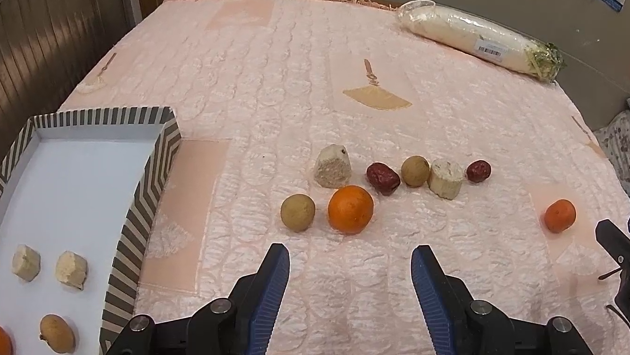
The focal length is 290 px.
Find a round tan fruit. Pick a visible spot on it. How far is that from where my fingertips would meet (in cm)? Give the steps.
Where the fingertips would meet: at (348, 259), depth ~ 13.1 cm
Round tan fruit: at (298, 211), depth ~ 18.7 cm
Ahead = object depth - fingertip depth = 18.7 - 13.1 = 5.6 cm
Right of the fingertips ~ -3.3 cm
Down from the fingertips ~ -1.6 cm
Distance = sqrt(ahead**2 + right**2 + down**2) = sqrt(5.6**2 + (-3.3)**2 + (-1.6)**2) = 6.7 cm
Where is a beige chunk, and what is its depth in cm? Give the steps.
Pixel: (333, 172)
Edges: (332, 144), (332, 188)
Size in the image = 188 - 144 = 44 px
Real size ~ 3.4 cm
Distance from the camera = focal length * real size / size in the image = 290 * 3.4 / 44 = 22.4 cm
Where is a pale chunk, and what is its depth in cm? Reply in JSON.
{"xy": [446, 179], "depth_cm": 22.7}
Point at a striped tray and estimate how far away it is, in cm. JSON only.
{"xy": [140, 201], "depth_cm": 15.7}
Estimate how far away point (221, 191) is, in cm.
20.5
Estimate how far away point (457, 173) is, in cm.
23.3
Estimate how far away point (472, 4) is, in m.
0.627
